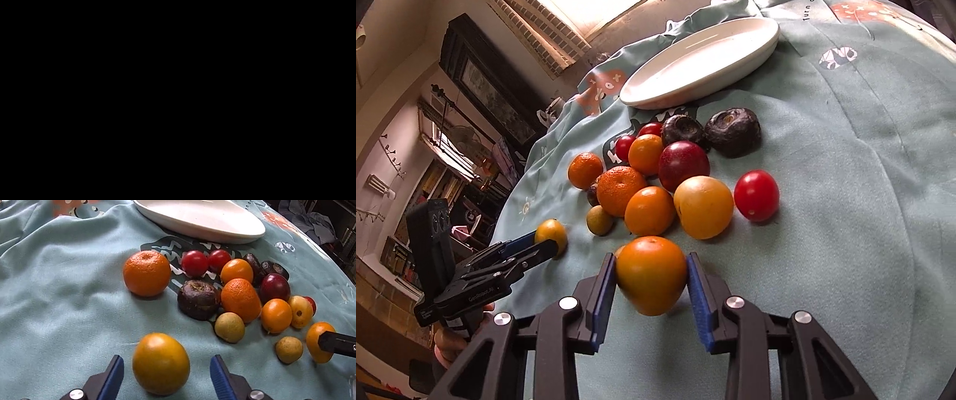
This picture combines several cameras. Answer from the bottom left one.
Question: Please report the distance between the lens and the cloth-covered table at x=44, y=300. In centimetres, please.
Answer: 15.7

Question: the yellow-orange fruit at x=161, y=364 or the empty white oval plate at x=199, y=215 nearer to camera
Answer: yellow-orange fruit

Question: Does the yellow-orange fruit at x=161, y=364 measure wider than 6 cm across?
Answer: No

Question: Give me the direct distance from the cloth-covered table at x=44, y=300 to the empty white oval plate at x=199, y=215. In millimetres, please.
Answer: 320

